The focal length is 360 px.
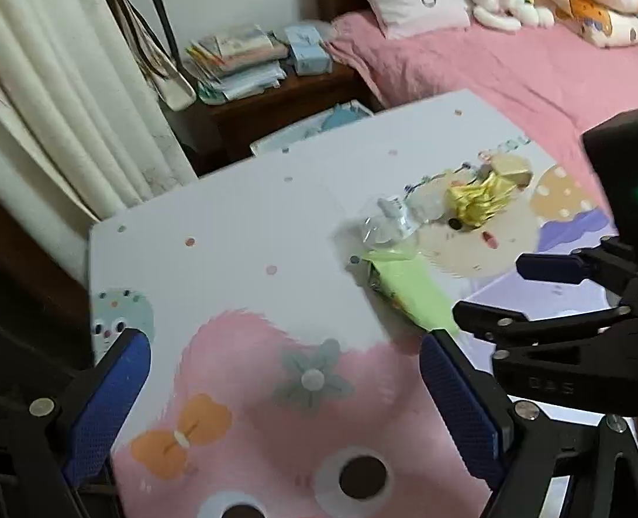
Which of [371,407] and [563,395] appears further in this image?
[371,407]

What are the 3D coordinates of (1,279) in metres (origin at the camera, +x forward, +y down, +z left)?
(0.422, 0.045, 0.517)

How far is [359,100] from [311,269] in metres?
0.796

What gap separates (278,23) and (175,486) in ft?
4.354

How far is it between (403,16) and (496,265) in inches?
35.66

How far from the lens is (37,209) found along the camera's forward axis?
0.382 meters

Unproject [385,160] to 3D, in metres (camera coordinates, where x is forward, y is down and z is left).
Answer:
(0.464, -0.130, -0.090)

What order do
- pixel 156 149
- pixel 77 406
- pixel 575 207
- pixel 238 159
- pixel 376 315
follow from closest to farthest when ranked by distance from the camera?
pixel 77 406, pixel 376 315, pixel 575 207, pixel 156 149, pixel 238 159

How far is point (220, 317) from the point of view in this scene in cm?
36.3

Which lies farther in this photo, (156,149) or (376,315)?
(156,149)

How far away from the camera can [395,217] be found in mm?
376

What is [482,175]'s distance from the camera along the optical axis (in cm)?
43.6

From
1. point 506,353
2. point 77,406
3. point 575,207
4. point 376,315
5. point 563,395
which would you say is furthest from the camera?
point 575,207

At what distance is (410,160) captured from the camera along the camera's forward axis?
460mm

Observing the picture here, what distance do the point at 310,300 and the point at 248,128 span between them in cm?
74.3

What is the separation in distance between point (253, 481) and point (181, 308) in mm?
198

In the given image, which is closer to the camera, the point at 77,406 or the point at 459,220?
the point at 77,406

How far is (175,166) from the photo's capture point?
0.747 meters

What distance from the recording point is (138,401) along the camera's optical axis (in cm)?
31.5

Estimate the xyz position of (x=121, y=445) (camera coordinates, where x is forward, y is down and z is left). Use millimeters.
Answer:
(289, 193, 191)

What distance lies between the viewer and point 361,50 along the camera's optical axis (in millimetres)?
927

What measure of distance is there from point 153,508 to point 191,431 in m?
0.092

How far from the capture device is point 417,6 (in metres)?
0.879
